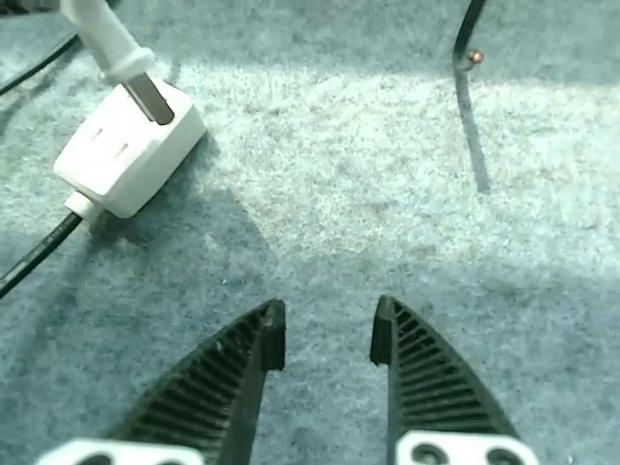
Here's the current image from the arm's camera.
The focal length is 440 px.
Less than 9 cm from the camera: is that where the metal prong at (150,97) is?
No

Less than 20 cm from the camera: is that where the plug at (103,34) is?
Yes

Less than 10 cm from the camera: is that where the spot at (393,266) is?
No

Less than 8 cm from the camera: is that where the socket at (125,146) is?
No

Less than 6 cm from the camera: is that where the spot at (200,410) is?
No

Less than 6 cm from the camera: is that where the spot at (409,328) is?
No

